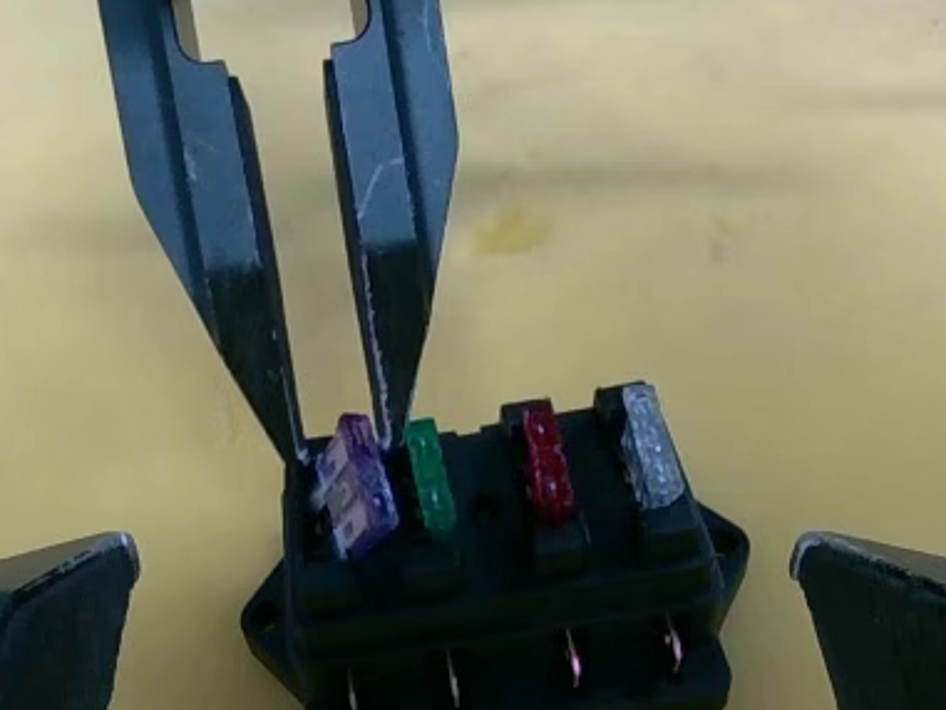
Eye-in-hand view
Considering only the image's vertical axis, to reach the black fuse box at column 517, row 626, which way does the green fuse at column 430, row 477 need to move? down
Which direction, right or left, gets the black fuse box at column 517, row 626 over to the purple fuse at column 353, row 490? left
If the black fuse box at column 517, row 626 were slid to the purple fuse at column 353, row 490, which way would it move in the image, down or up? up
